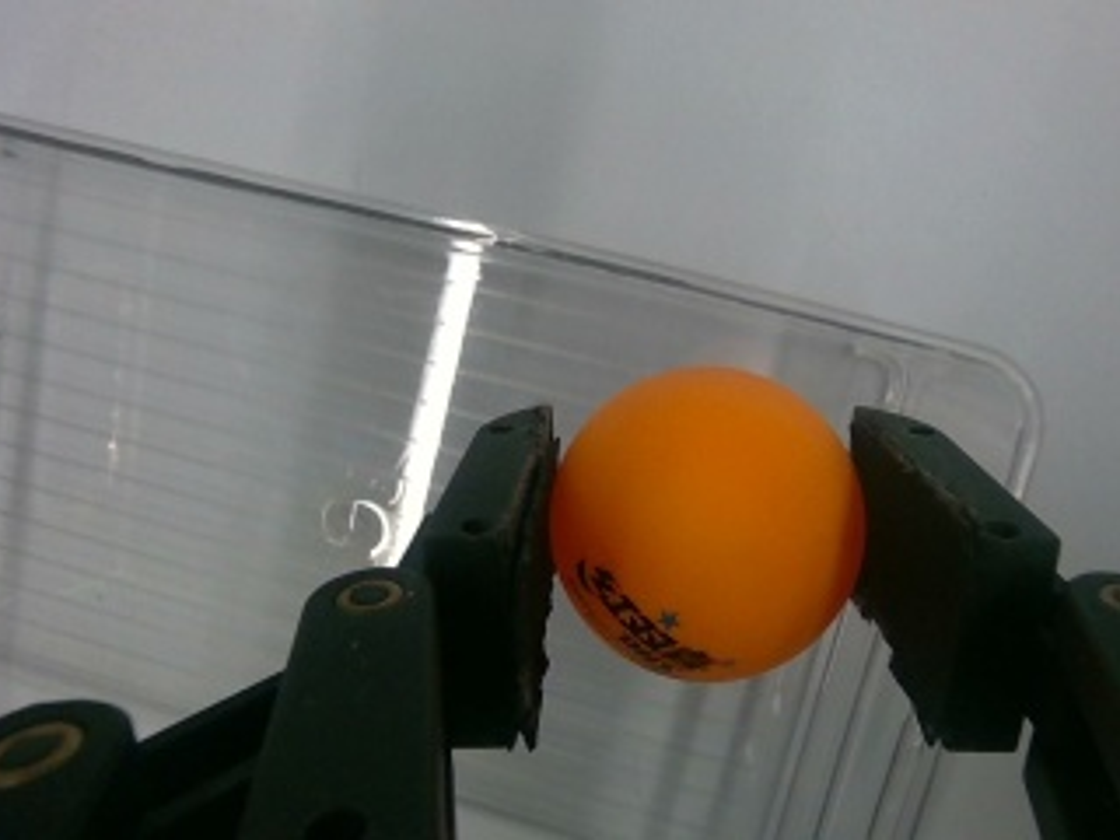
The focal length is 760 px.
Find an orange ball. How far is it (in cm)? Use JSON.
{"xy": [705, 523], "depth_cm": 7.5}
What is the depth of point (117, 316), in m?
0.207
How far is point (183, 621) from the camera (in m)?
0.221
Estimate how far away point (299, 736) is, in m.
0.049
